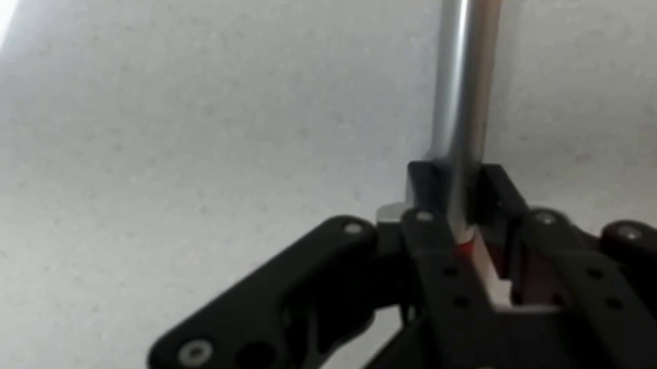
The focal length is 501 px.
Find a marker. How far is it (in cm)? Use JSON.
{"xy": [468, 71], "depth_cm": 15.2}
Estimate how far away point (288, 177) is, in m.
0.177
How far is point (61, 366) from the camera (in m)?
0.211
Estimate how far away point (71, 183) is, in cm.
17.8
